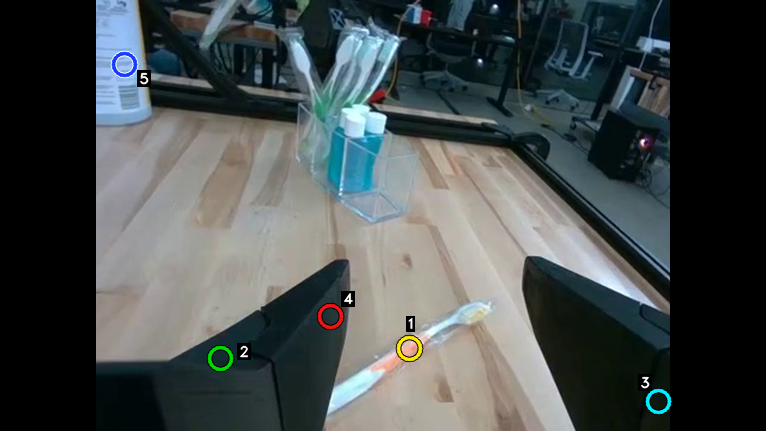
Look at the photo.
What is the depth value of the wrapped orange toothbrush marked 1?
Roughly 0.285m
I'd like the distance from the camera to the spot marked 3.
Roughly 0.060m
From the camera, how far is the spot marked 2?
Roughly 0.060m
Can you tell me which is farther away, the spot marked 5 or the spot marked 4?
The spot marked 5
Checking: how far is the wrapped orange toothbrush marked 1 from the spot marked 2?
Roughly 0.242m
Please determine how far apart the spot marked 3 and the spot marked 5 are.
Roughly 0.633m
